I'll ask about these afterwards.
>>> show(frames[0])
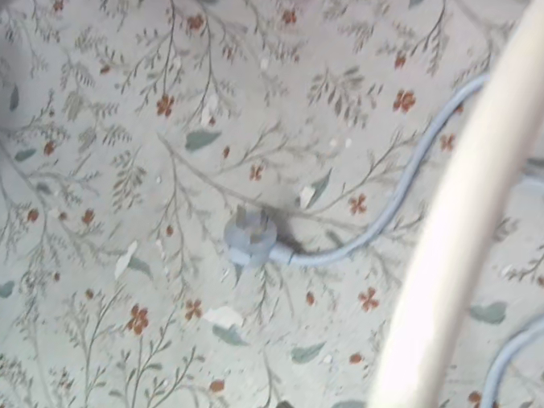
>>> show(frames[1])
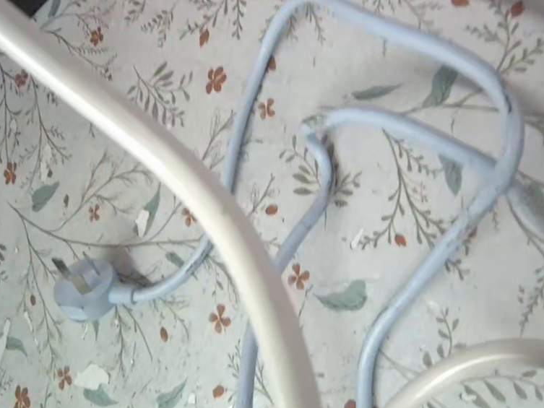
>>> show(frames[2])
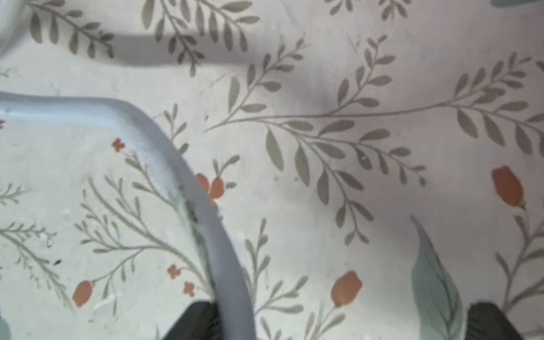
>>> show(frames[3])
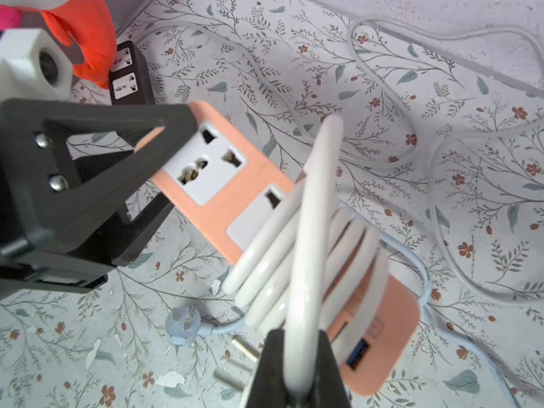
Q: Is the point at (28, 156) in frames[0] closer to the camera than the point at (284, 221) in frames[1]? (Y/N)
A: N
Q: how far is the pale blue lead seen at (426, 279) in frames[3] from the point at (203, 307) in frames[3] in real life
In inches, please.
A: 10.1
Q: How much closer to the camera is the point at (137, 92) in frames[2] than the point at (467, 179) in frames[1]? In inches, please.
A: 2.7
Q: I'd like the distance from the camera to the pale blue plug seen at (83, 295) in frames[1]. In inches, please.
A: 11.9
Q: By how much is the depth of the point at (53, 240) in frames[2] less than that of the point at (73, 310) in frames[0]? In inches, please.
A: 11.9
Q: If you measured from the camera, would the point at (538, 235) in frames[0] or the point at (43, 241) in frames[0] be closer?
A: point at (538, 235) in frames[0]
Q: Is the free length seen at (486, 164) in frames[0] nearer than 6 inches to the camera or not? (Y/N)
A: Y
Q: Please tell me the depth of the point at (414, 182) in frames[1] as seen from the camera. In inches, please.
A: 9.1
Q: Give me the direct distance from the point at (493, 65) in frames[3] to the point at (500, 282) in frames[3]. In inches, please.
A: 11.8
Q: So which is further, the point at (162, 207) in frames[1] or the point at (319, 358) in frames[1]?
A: point at (162, 207) in frames[1]
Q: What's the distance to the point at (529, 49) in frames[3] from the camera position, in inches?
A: 14.0
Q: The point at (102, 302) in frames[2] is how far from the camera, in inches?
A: 6.3
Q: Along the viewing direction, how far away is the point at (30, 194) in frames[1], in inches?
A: 15.4
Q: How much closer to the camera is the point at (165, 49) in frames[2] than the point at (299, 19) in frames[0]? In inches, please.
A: 12.0
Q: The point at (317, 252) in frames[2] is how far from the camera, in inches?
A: 5.2
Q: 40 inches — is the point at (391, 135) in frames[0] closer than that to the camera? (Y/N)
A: Y
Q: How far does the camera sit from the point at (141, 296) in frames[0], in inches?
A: 17.4
